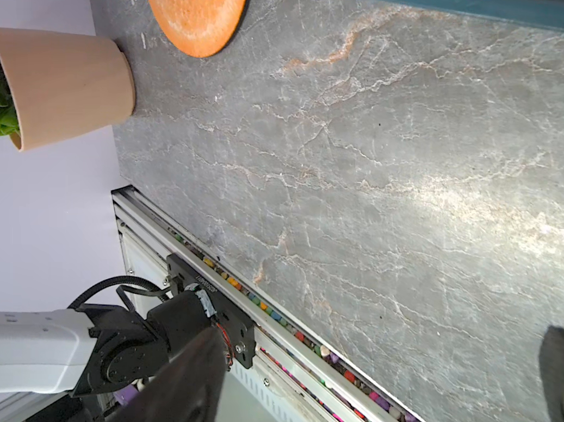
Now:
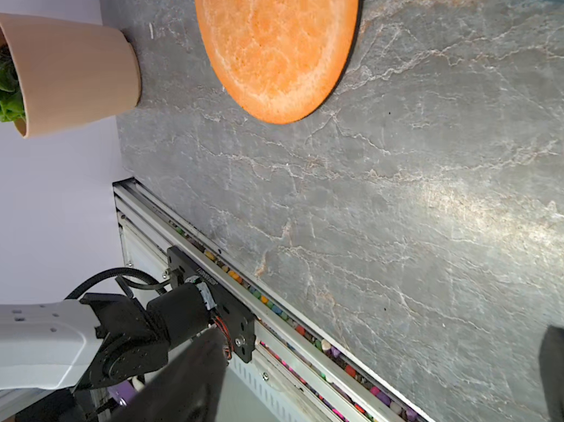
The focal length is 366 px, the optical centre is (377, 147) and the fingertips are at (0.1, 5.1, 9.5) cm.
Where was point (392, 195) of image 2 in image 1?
[384, 206]
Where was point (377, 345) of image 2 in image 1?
[374, 353]
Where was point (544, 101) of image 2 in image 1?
[531, 113]
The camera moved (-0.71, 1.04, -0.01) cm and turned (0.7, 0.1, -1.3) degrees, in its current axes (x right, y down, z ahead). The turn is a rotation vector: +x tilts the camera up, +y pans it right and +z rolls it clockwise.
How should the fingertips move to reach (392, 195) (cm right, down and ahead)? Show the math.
In image 1: (384, 206)
Lens distortion: small, but non-square pixels can throw off triangulation
Estimated depth ≈ 26.2 cm
Right of the camera ≈ 1.1 cm
Down from the camera ≈ 3.2 cm
From the fingertips = (right, down, depth) - fingertips = (1.1, 3.2, 26.2) - (0.1, 5.1, 9.5) = (1.0, -1.9, 16.7) cm
Between the fingers? no
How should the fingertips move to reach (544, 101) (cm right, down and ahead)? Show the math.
In image 1: (531, 113)
Lens distortion: small
With the camera's turn undone = (531, 113) rotated by (-0.7, -0.1, 1.3) degrees = (531, 121)
Shift in y = 121 - 101 = 20 px
Pixels from centre = 121 - 147 = -26 px
Depth = (focal length * move down - pixels from centre * move ahead) / shift = (366 * 1.04 - (-26) * (-0.01)) / 20 = (380.64 - 0.26) / 20 = 380.38 / 20 = 19.0 cm
Right of the camera ≈ 8.7 cm
Down from the camera ≈ -2.2 cm
From the fingertips = (right, down, depth) - fingertips = (8.7, -2.2, 19.0) - (0.1, 5.1, 9.5) = (8.6, -7.3, 9.5) cm
Between the fingers? no
